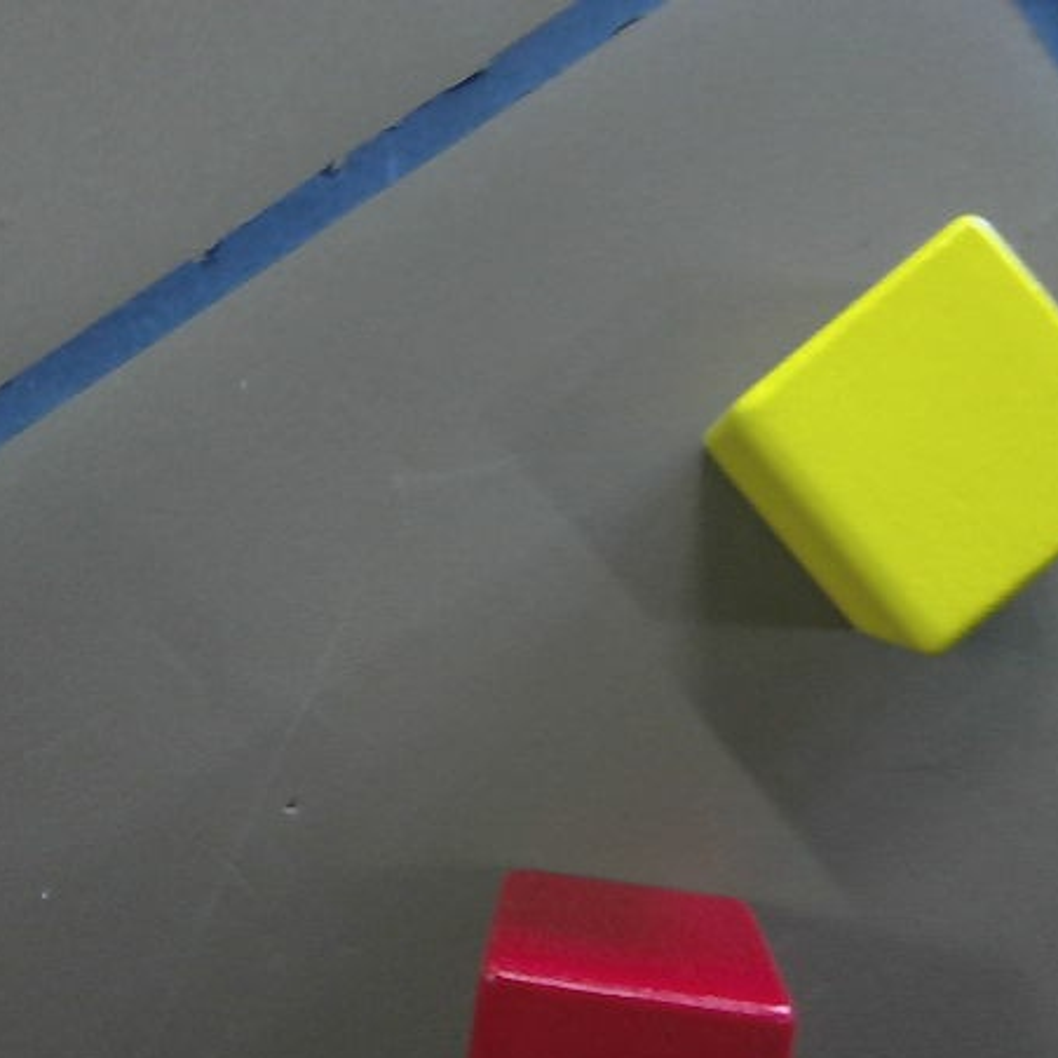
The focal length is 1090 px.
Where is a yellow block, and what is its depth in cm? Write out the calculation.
Pixel: (948, 435)
Edges: (834, 319), (1040, 568)
Apparent size = √((1040 − 834)² + (568 − 319)²) = 323 px
Actual size ≈ 4.9 cm
Distance from the camera = focal length × actual size ÷ apparent size = 1090 × 4.9 ÷ 323 = 16.5 cm
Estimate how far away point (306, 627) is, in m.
0.214
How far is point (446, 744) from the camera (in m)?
0.215
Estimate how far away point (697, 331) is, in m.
0.213
